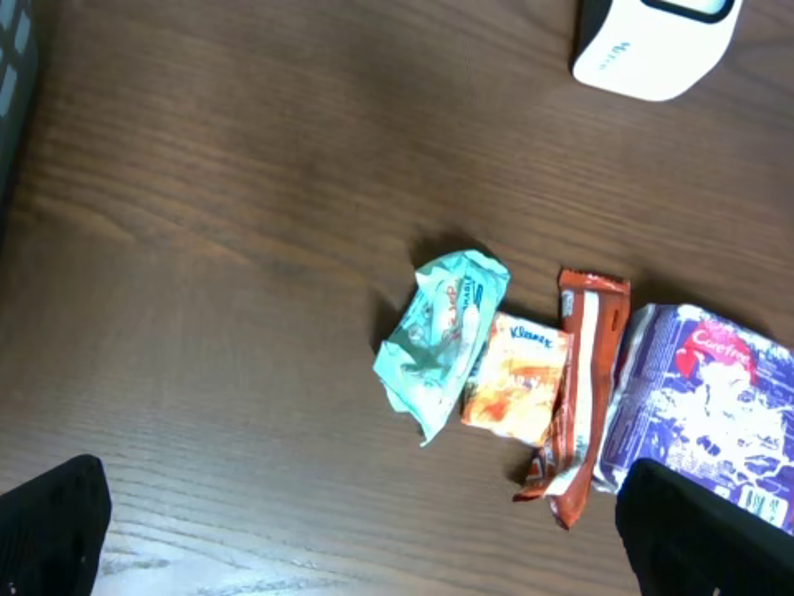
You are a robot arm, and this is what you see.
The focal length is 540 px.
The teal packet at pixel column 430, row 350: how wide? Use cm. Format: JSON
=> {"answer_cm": 5.0}
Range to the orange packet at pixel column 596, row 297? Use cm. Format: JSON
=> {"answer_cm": 35.6}
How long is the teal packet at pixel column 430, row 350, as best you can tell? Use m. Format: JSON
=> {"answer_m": 0.109}
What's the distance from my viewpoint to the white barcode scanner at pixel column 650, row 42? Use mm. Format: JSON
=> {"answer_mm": 344}
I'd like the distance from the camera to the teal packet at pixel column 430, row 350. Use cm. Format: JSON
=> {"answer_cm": 31.6}
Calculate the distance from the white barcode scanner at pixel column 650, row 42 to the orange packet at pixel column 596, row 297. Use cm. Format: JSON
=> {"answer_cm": 16.8}
